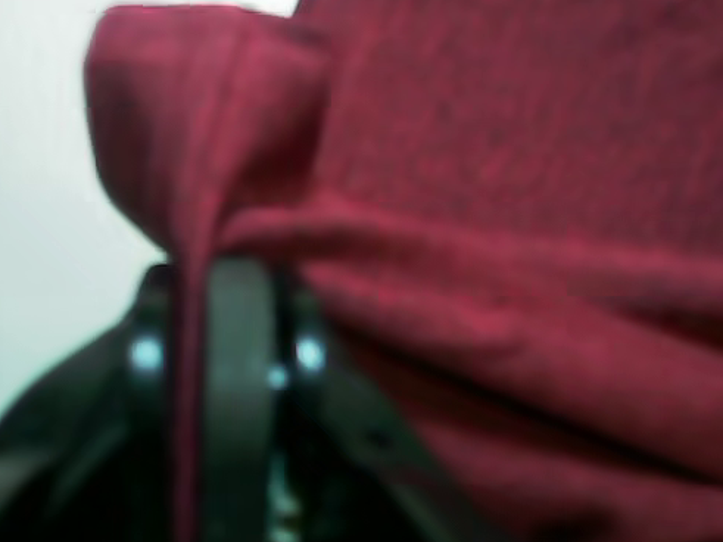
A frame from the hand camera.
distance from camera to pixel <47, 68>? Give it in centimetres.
~22.1 cm
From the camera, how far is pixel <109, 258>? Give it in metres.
~0.214 m
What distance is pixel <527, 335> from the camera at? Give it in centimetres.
~18.4 cm
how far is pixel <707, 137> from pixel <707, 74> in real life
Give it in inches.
~0.6 in
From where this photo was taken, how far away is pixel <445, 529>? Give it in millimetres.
~73 mm
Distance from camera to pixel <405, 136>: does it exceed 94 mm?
yes
